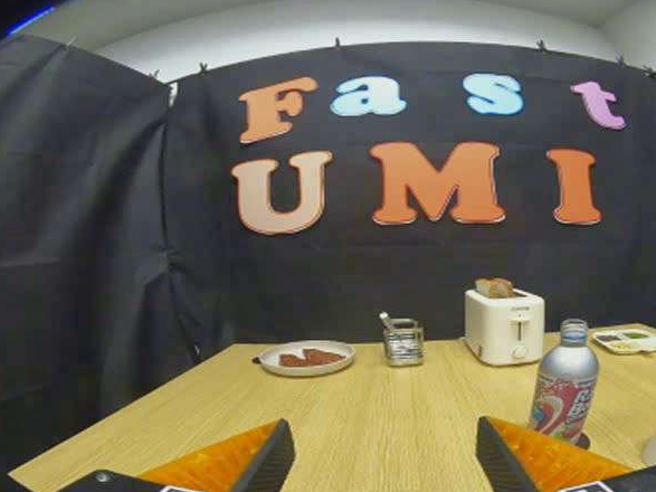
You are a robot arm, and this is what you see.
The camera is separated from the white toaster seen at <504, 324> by 0.57 metres.
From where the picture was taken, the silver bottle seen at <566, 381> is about 0.26 metres away.
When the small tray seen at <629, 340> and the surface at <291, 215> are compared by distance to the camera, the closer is the small tray seen at <629, 340>.
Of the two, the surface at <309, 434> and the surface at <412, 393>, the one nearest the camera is the surface at <309, 434>.
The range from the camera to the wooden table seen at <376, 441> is 0.38 metres.
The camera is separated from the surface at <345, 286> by 0.89 metres.
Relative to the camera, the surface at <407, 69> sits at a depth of 0.86 metres.
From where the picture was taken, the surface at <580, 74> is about 0.75 metres away.
